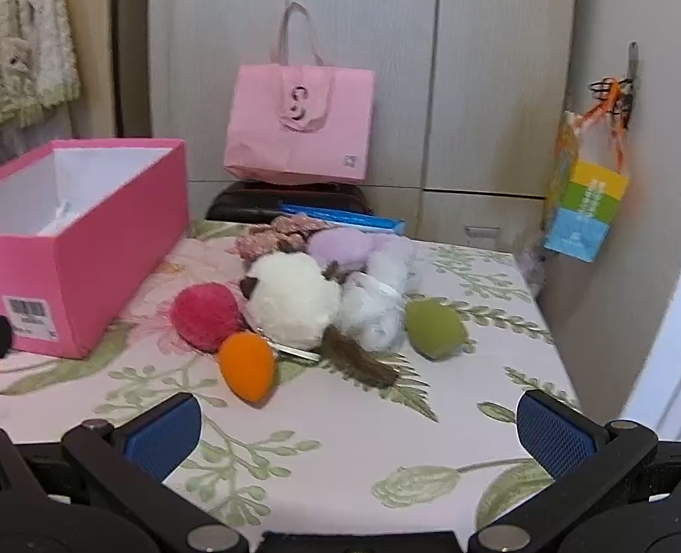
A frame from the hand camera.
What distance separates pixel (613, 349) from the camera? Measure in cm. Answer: Its depth is about 79.8 centimeters.
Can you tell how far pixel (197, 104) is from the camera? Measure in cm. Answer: Around 113.3 centimeters.
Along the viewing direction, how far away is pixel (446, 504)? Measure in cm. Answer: Around 26.3 centimeters.
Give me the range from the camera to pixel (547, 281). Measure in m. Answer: I'd say 1.208 meters.
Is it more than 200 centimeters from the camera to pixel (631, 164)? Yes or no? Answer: No
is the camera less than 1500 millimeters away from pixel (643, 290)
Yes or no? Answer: Yes
